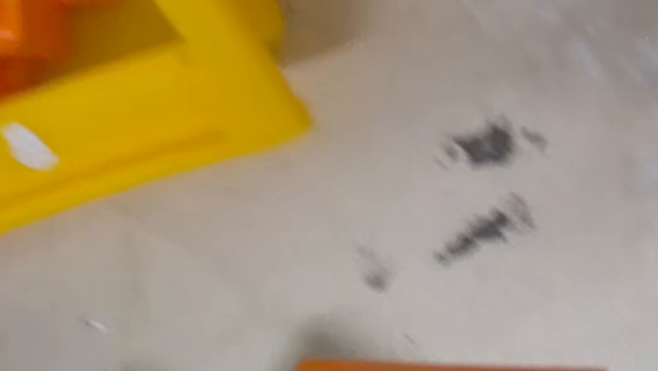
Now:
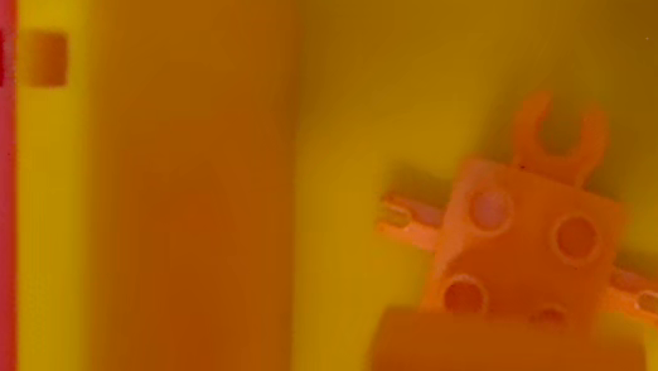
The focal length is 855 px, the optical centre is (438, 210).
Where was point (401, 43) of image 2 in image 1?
out of view
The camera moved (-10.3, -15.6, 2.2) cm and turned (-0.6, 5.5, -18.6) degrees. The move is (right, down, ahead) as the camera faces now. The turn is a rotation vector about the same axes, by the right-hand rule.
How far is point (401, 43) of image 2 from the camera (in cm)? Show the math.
Match in image 1: out of view, so can't triangulate
Estimated depth ≈ 17.3 cm
